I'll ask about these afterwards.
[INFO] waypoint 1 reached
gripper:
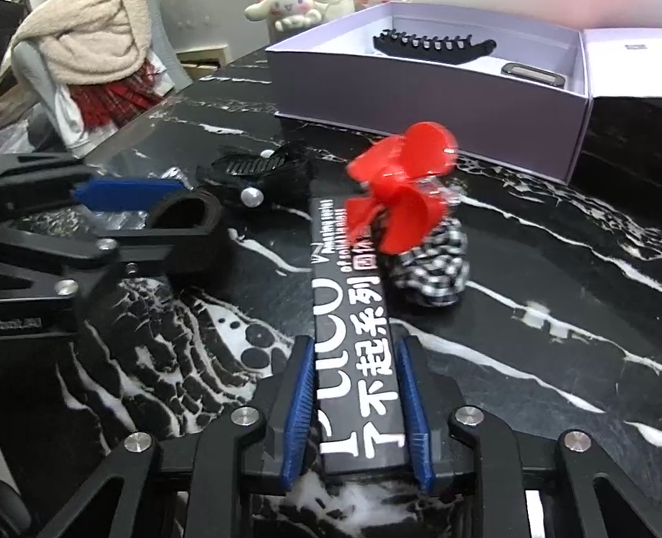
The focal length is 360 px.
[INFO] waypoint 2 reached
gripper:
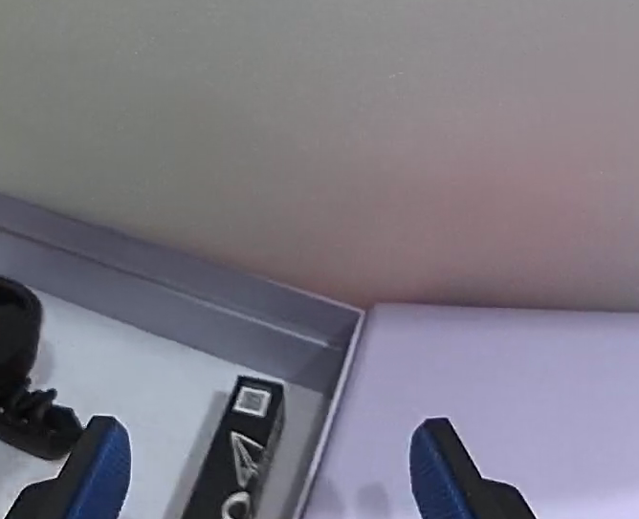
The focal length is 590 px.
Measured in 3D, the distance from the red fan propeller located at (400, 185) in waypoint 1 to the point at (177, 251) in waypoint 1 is 9 cm.
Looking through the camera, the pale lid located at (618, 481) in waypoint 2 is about 14 cm away.
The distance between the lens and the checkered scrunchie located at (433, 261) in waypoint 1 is 13 cm.
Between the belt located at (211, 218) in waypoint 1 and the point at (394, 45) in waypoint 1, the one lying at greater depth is the point at (394, 45) in waypoint 1.
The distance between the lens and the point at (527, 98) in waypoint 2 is 13 cm.
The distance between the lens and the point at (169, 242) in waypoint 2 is 23 cm.
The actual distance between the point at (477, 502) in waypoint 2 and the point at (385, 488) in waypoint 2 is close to 7 cm.
